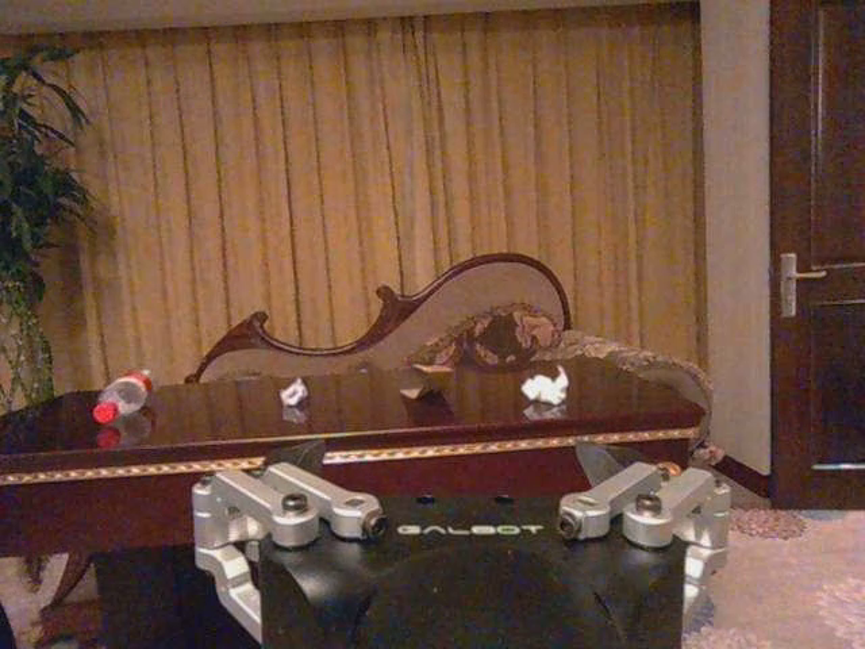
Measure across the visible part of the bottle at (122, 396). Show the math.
Actual size ≈ 6.5 cm
Opposite edges: (115, 379), (129, 412)
Size in the image = √((129 - 115)² + (412 - 379)²) = 36 px
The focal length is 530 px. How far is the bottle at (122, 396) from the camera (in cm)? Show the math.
Distance = focal length · actual size / size in the image = 530 · 6.5 / 36 = 95.7 cm
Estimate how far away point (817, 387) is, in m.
2.001
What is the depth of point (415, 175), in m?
2.783
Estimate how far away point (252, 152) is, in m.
2.750
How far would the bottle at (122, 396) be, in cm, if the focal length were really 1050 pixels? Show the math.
Distance = focal length · actual size / size in the image = 1050 · 6.5 / 36 = 189.6 cm
